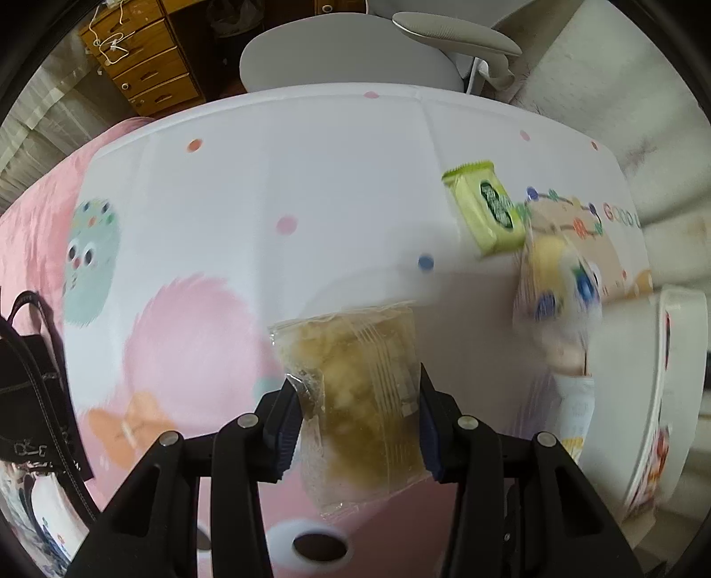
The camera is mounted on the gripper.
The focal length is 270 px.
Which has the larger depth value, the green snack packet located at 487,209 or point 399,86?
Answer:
Point 399,86, it's more distant.
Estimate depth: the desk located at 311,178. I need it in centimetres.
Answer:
The desk located at 311,178 sits about 16.7 cm away.
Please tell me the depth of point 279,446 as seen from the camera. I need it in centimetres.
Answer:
I'd say 7.2 cm.
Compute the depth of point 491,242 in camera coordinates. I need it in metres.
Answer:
I'd say 0.153 m.
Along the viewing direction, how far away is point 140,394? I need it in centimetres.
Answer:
It's roughly 14.3 cm from the lens.
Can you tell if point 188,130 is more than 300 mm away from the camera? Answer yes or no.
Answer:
no
